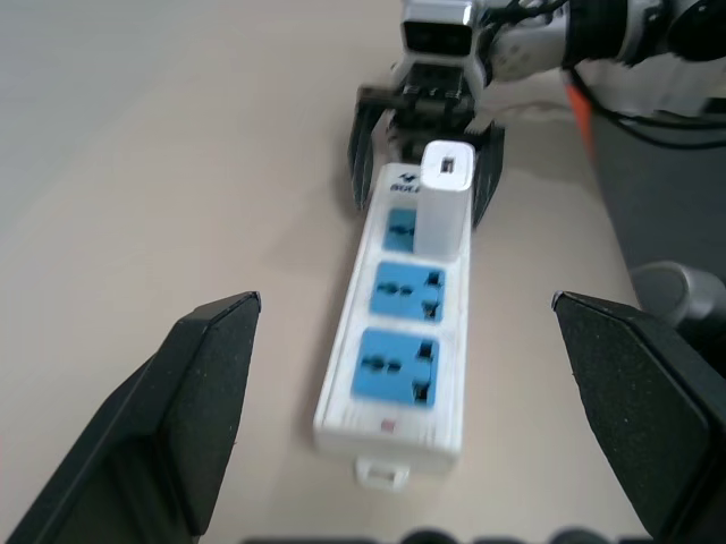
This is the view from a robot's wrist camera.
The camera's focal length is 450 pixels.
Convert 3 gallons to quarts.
12 quarts.
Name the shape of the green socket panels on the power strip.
They're blue, not green, and roughly square.
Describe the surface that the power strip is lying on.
It's lying on a smooth, plain beige surface.
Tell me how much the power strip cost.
I can't tell the power strip's price from a photo.
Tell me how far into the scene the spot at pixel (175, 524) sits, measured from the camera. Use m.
0.067 metres
